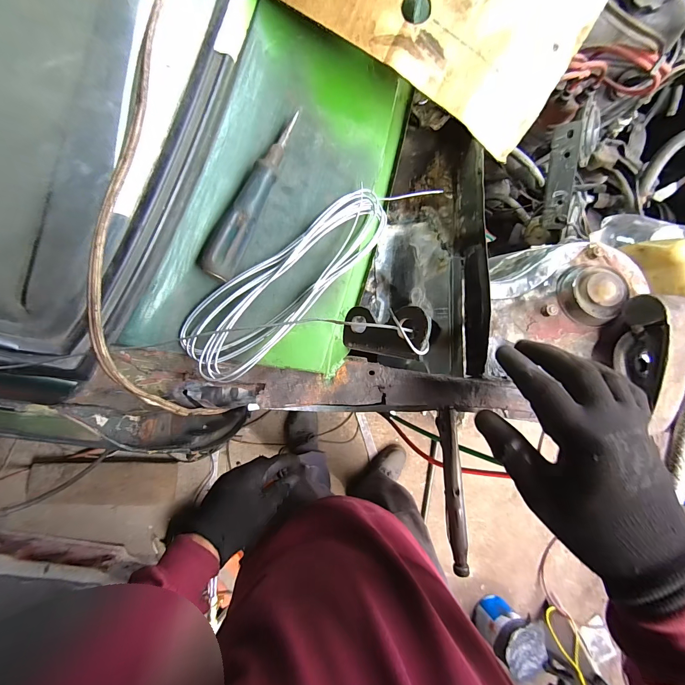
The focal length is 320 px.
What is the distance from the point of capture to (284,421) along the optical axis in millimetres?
1305

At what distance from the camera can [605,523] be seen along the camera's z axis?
0.680 ft

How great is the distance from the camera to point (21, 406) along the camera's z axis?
0.255 meters

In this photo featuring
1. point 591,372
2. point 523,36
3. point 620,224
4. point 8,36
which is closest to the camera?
point 591,372

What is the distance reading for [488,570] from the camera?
4.719 feet

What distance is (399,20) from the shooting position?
259mm

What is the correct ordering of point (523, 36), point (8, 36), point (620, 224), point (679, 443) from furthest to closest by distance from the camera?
point (620, 224) > point (679, 443) > point (8, 36) > point (523, 36)

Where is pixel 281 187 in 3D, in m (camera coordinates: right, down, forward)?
(-0.055, -0.138, 0.287)

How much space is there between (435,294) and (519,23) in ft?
0.839

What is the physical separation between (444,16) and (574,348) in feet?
1.181

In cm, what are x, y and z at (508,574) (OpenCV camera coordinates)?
(72.6, 101.9, 141.0)

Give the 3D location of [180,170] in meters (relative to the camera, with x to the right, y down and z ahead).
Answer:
(-0.127, -0.135, 0.252)

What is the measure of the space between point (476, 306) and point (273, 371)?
0.780ft

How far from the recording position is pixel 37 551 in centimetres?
110.4

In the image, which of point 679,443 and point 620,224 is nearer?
point 679,443

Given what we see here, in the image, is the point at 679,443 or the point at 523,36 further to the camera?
the point at 679,443

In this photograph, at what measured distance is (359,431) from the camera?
1346 mm

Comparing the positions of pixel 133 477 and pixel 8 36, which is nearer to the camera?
pixel 8 36

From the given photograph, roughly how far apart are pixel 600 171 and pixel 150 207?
2.590 ft

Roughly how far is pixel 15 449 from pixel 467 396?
5.210 feet

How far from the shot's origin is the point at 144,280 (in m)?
0.256

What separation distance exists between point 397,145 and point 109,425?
404 mm

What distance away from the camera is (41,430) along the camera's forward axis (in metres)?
0.292
